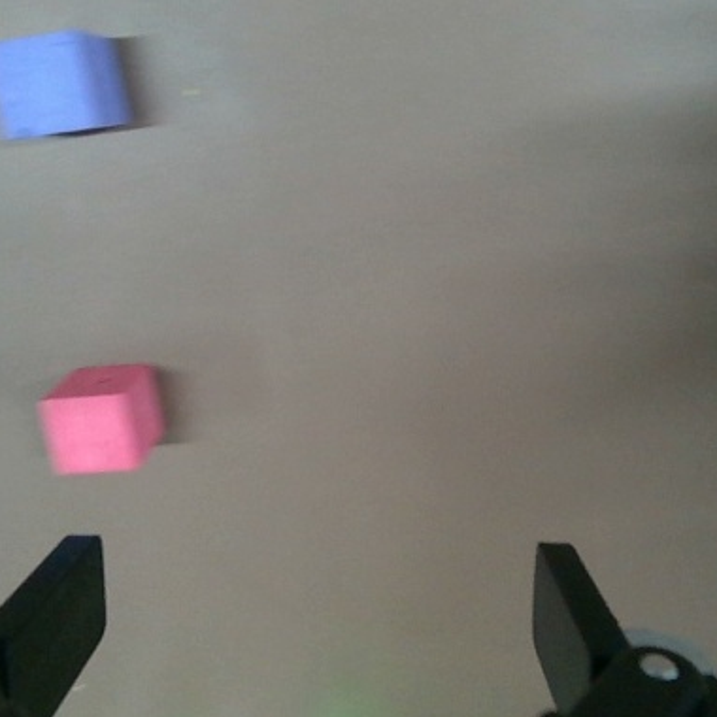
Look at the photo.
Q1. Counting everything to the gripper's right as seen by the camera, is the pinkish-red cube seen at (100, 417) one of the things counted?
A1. no

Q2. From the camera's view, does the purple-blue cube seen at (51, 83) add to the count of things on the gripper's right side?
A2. no

